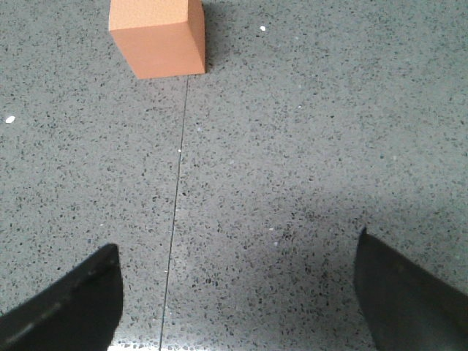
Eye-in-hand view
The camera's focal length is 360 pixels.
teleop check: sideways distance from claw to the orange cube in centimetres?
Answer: left 5.8
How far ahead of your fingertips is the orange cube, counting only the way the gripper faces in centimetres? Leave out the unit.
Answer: 18.4
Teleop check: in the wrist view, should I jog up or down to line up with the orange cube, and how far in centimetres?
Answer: up 6.9
